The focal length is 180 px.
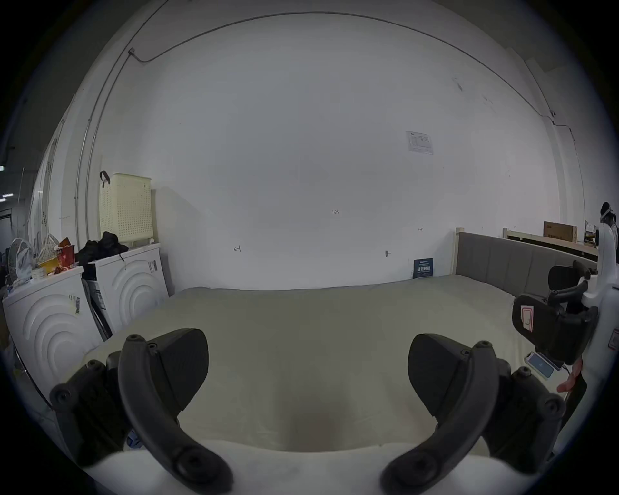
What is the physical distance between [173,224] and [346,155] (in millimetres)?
1289

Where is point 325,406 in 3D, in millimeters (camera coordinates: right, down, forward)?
(35, 370, 321)

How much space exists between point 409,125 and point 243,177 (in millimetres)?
1218

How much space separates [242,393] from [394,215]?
1199mm

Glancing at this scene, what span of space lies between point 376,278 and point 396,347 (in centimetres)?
68.9

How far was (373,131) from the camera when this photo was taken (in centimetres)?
101.4

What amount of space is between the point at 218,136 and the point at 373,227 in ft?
3.99

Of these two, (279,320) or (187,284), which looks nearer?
(279,320)

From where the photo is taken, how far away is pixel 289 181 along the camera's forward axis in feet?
3.49

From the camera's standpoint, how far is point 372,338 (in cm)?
57.3

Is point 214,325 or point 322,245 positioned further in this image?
point 322,245

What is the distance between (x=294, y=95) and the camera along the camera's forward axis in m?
0.96

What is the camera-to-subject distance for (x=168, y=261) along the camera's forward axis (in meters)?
1.13

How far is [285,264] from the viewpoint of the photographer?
1140mm

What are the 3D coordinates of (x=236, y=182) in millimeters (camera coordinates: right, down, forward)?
(-468, -418, 1058)

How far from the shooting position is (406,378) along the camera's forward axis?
0.37 meters

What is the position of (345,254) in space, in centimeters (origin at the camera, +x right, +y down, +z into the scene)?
(22.3, 3.6, 113.4)

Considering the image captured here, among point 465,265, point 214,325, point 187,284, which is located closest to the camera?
point 214,325

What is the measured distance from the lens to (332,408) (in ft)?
1.03

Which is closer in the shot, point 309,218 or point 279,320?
point 279,320

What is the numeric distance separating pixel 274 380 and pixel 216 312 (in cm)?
53.5

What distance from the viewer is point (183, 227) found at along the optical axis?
3.590ft

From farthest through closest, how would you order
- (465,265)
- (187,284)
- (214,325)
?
(187,284) > (465,265) > (214,325)
